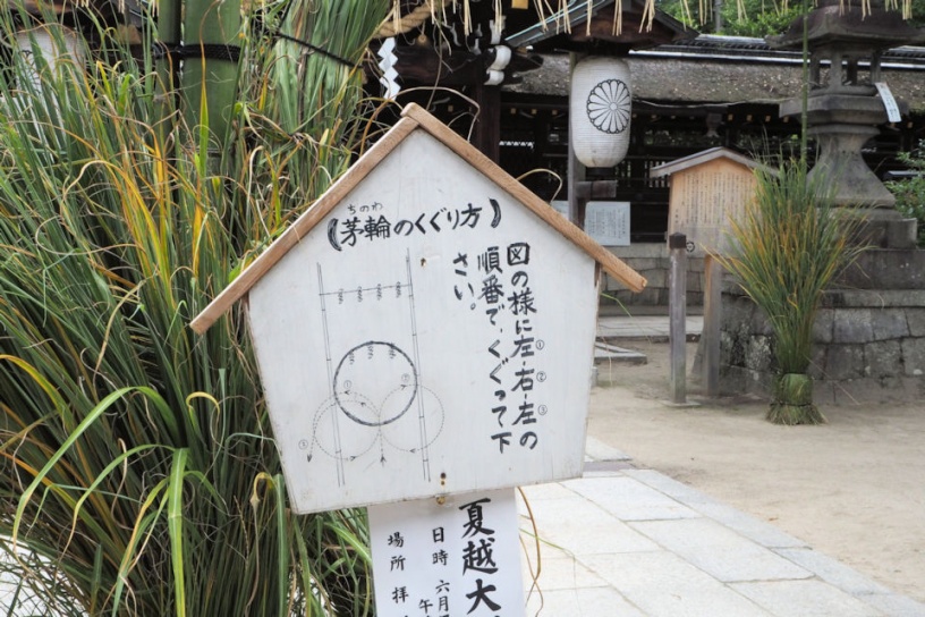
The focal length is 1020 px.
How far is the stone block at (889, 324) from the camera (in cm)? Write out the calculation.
Edge pixels: (871, 325), (907, 325)
Physical size ≈ 29.5 cm
Size in the image = 907 - 871 = 36 px
Depth = focal length * physical size / size in the image = 1020 * 29.5 / 36 = 835.8 cm
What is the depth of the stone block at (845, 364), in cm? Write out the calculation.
Edge pixels: (823, 362), (864, 362)
Physical size ≈ 33.2 cm
Size in the image = 864 - 823 = 41 px
Depth = focal length * physical size / size in the image = 1020 * 33.2 / 41 = 826.0 cm
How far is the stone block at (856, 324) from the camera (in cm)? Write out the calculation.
Edge pixels: (833, 329), (872, 329)
Physical size ≈ 31.2 cm
Size in the image = 872 - 833 = 39 px
Depth = focal length * physical size / size in the image = 1020 * 31.2 / 39 = 816.0 cm
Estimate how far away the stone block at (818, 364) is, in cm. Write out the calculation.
Edge pixels: (814, 344), (815, 380)
Physical size ≈ 29.5 cm
Size in the image = sqrt((815 - 814)^2 + (380 - 344)^2) = 36 px
Depth = focal length * physical size / size in the image = 1020 * 29.5 / 36 = 835.8 cm
